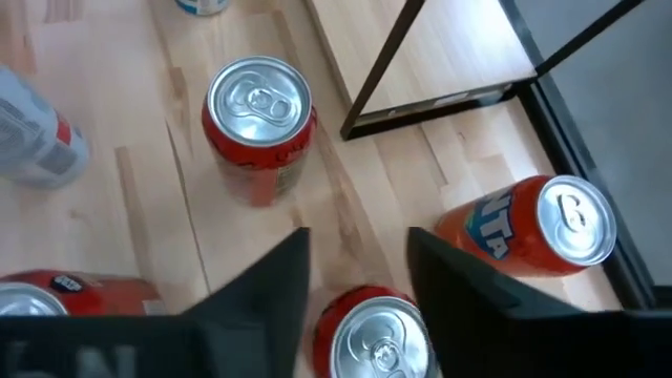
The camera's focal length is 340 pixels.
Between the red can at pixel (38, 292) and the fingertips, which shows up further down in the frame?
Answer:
The red can at pixel (38, 292).
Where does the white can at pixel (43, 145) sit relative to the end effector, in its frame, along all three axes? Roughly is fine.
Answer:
Left 198 mm, then up 4 mm, then forward 116 mm.
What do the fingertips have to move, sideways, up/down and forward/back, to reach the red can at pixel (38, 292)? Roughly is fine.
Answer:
Left 133 mm, then down 35 mm, then forward 19 mm.
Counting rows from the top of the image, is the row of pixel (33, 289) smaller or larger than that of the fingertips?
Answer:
Larger.
